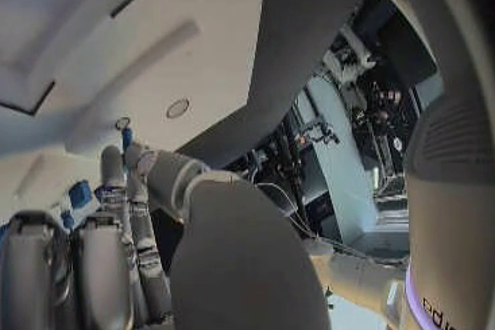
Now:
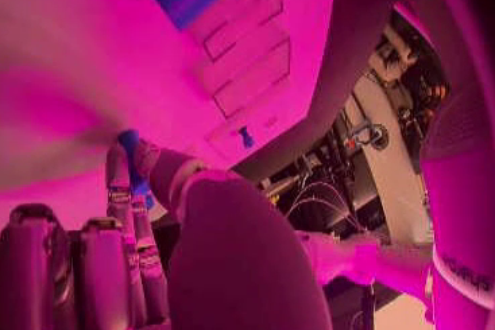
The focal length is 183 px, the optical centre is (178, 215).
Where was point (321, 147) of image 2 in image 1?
[270, 142]
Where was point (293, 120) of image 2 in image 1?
[224, 108]
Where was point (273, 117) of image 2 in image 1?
[184, 103]
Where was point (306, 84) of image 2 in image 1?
[238, 48]
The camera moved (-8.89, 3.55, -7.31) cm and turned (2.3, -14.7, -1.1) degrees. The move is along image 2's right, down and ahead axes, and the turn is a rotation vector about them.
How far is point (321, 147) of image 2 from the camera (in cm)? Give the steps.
Same point in image 1: (270, 142)
Lens distortion: too large to triangulate
Depth ≈ 57.2 cm
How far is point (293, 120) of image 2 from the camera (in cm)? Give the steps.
Same point in image 1: (224, 108)
Lens distortion: too large to triangulate
Depth ≈ 26.8 cm
